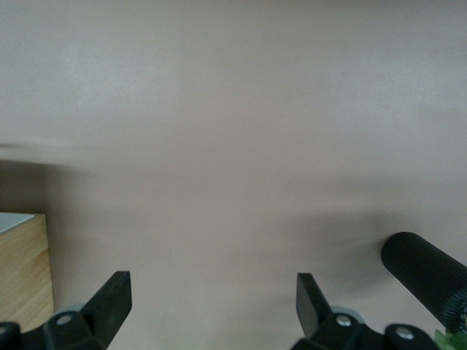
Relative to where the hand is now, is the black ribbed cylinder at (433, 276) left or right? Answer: right
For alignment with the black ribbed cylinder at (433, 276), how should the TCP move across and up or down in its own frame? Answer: 32.5 cm right and 13.0 cm down
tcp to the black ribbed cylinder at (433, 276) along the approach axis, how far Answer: 26.0 cm
